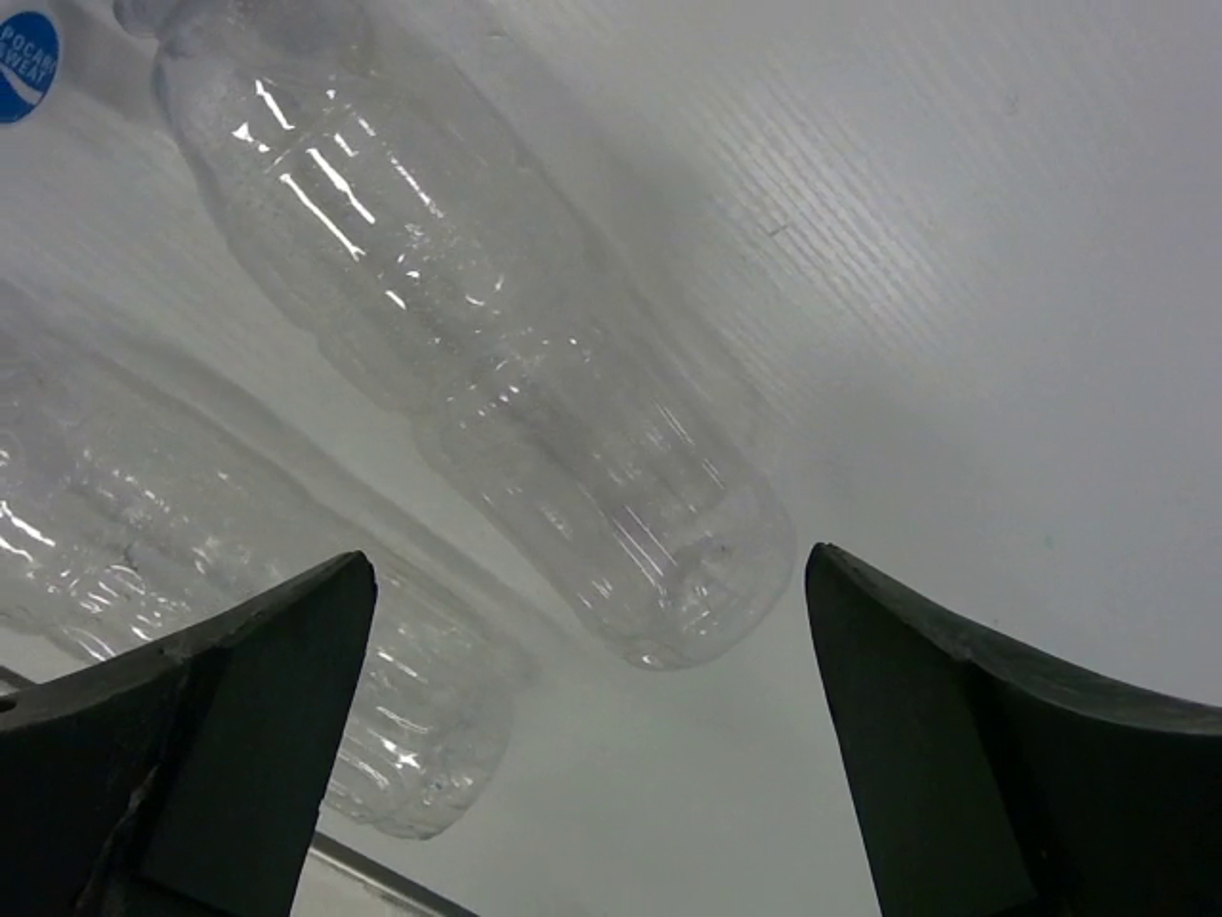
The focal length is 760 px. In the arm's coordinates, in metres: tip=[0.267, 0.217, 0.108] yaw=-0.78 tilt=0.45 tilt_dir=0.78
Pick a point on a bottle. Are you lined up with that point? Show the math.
Bottle: at (371, 191)
Spot straight below the gripper: (596, 418)
Error right in the image ≈ -0.056 m
Error up in the image ≈ 0.065 m
Image right, in the arm's axes = (cos(yaw), sin(yaw)) = (cos(-0.78), sin(-0.78)) = (0.711, -0.703)
Image up, in the arm's axes = (-sin(yaw), cos(yaw)) = (0.703, 0.711)
Move = error right × image right + error up × image up = -0.056 × (0.711, -0.703) + 0.065 × (0.703, 0.711) = (0.006, 0.086) m
Goal = tip + move = (0.267, 0.217) + (0.006, 0.086) = (0.273, 0.303) m
Distance to move = √(0.006² + 0.086²) = 0.086 m
Lined up (within 0.02 m)? 0.086 ≥ 0.02, so no
